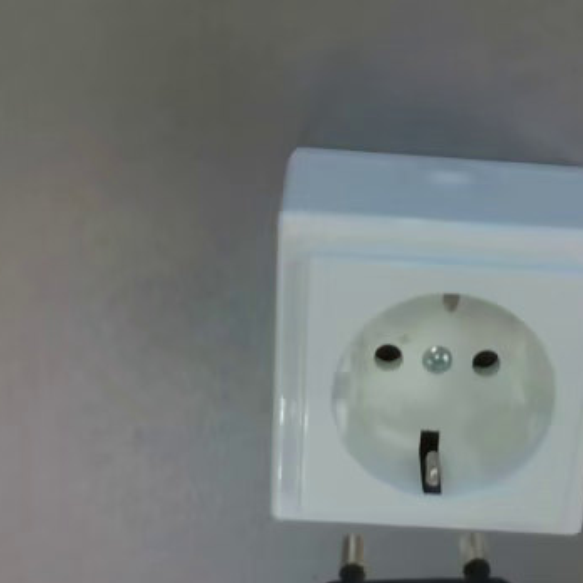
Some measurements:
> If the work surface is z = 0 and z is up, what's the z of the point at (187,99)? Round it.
0 cm
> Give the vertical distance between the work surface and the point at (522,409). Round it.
4 cm
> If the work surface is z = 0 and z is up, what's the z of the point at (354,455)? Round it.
5 cm
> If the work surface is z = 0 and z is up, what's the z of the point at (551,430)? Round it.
5 cm
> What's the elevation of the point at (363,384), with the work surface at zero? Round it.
4 cm
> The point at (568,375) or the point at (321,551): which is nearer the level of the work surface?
the point at (321,551)
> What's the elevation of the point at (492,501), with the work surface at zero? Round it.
5 cm
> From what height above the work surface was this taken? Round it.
21 cm
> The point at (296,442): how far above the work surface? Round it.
5 cm
